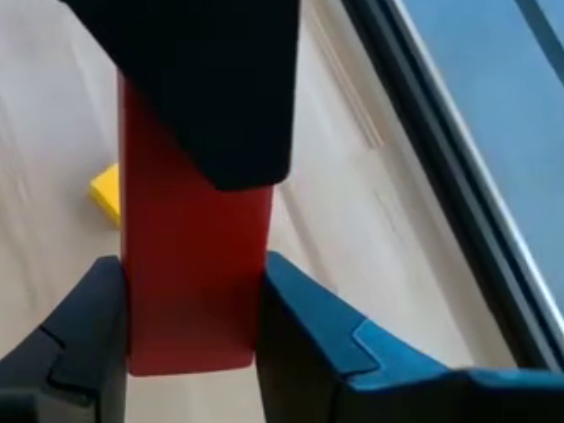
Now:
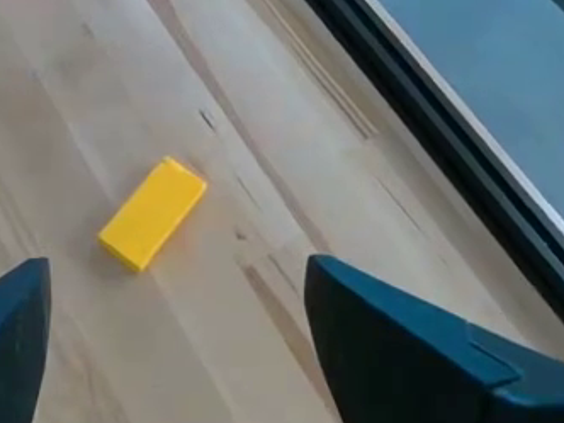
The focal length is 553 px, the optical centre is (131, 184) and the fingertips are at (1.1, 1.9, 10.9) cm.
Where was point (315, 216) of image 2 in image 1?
[305, 209]
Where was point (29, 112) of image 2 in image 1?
[47, 45]
